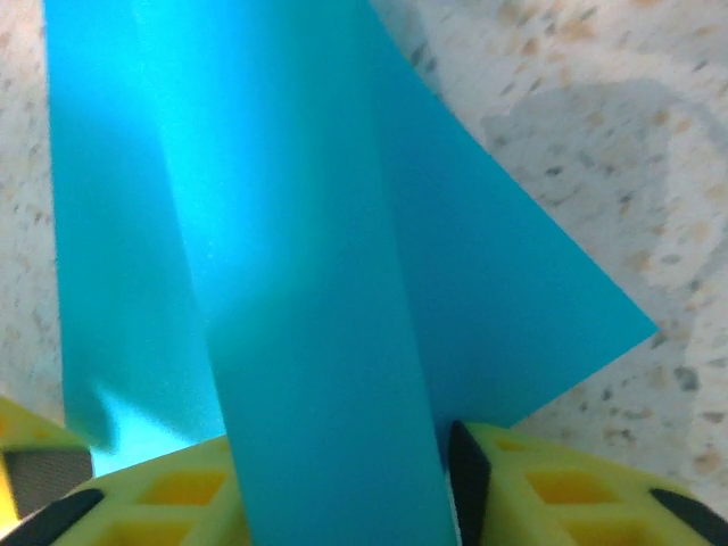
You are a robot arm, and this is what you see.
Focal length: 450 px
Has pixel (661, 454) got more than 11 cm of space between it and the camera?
No
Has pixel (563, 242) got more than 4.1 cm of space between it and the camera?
Yes
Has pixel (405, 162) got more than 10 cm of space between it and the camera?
No
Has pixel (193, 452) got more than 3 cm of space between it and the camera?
Yes
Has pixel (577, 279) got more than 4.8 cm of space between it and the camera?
Yes
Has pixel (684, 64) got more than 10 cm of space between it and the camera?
No
